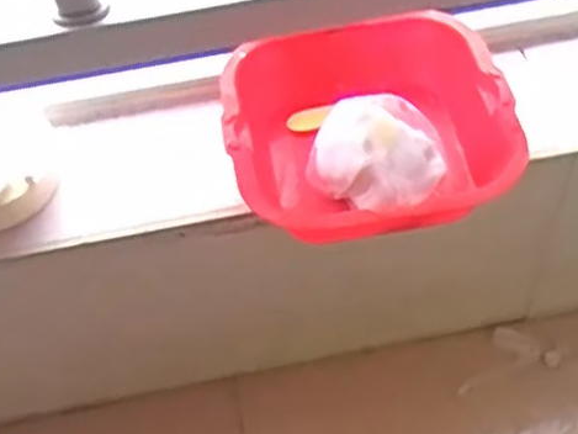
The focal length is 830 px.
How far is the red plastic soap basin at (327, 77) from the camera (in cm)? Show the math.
Edges: (226, 153), (515, 100)
Actual span ≈ 20.2 cm
Apparent span = √((515 - 226)² + (153 - 100)²) = 294 px
Depth = focal length · actual span / apparent span = 830 · 20.2 / 294 = 57.0 cm
